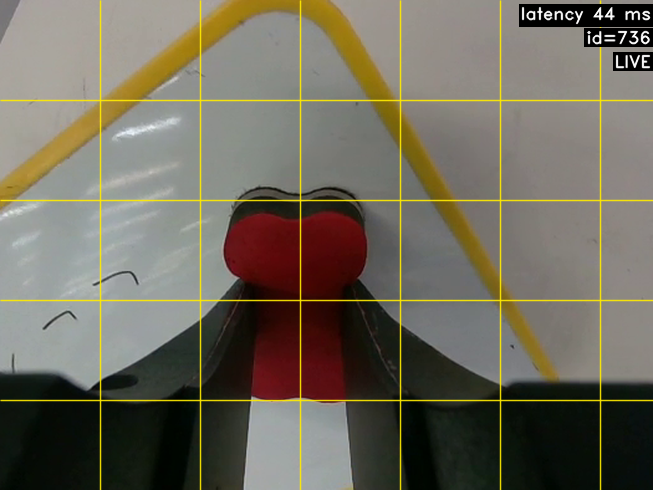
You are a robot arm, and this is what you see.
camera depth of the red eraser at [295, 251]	13.1 centimeters
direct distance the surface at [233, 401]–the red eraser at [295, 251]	4.9 centimeters
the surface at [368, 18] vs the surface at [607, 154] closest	the surface at [607, 154]
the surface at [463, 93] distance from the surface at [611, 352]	15.6 centimeters
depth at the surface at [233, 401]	9.2 centimeters
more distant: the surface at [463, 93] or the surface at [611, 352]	the surface at [463, 93]
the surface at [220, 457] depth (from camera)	7.9 centimeters
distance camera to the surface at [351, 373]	11.1 centimeters
